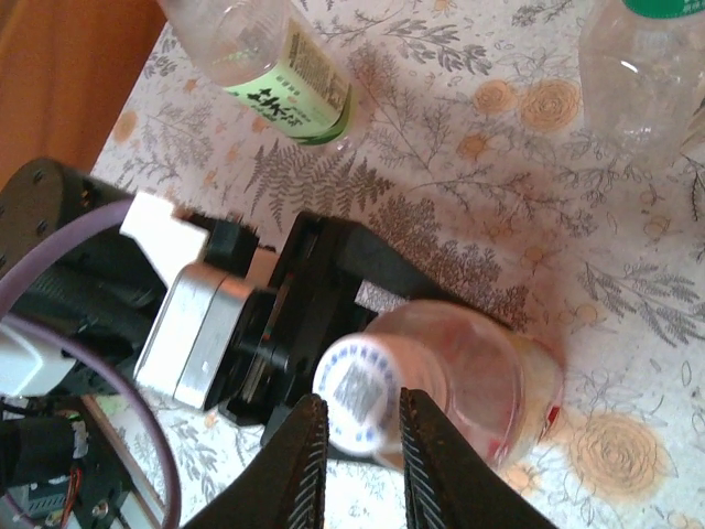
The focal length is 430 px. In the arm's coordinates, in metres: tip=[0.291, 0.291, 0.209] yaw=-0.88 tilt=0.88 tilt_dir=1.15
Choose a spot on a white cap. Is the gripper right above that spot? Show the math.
White cap: pixel (356, 391)
Where the gripper would land: (382, 410)
Offset right in the image ≈ -0.008 m
Offset up in the image ≈ 0.005 m
Image right, in the arm's axes = (cos(yaw), sin(yaw)) = (cos(-0.88), sin(-0.88)) = (0.637, -0.771)
Image up, in the arm's axes = (-sin(yaw), cos(yaw)) = (0.771, 0.637)
Move = offset right · image right + offset up · image up = -0.008 · (0.637, -0.771) + 0.005 · (0.771, 0.637) = (-0.001, 0.009) m
Target = tip + move = (0.291, 0.291) + (-0.001, 0.009) = (0.290, 0.300) m
Distance to move = √((-0.001)² + 0.009²) = 0.009 m
Lined up (within 0.02 m)? 0.009 < 0.02, so yes
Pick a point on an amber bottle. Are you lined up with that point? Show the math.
Amber bottle: pixel (485, 386)
Where the gripper would land: (382, 410)
Offset right in the image ≈ 0.015 m
Offset up in the image ≈ 0.006 m
Image right, in the arm's axes = (cos(yaw), sin(yaw)) = (cos(-0.88), sin(-0.88)) = (0.637, -0.771)
Image up, in the arm's axes = (-sin(yaw), cos(yaw)) = (0.771, 0.637)
Move = offset right · image right + offset up · image up = 0.015 · (0.637, -0.771) + 0.006 · (0.771, 0.637) = (0.014, -0.008) m
Target = tip + move = (0.291, 0.291) + (0.014, -0.008) = (0.305, 0.283) m
Distance to move = √(0.014² + (-0.008)²) = 0.016 m
Lined up (within 0.02 m)? 0.016 < 0.02, so yes
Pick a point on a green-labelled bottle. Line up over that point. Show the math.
Green-labelled bottle: pixel (281, 66)
Where the gripper would land: (382, 410)
Offset right in the image ≈ -0.094 m
Offset up in the image ≈ 0.196 m
Image right, in the arm's axes = (cos(yaw), sin(yaw)) = (cos(-0.88), sin(-0.88)) = (0.637, -0.771)
Image up, in the arm's axes = (-sin(yaw), cos(yaw)) = (0.771, 0.637)
Move = offset right · image right + offset up · image up = -0.094 · (0.637, -0.771) + 0.196 · (0.771, 0.637) = (0.091, 0.197) m
Target = tip + move = (0.291, 0.291) + (0.091, 0.197) = (0.382, 0.488) m
Distance to move = √(0.091² + 0.197²) = 0.217 m
Lined up to begin with (within 0.02 m)? 0.217 ≥ 0.02, so no
